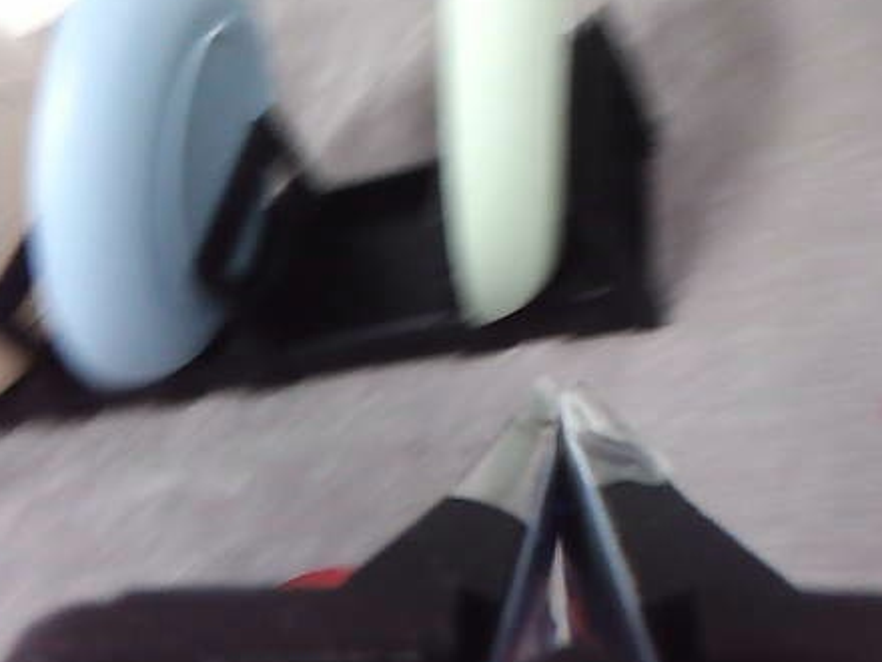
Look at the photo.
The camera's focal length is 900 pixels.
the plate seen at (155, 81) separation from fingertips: 24.2 centimeters.
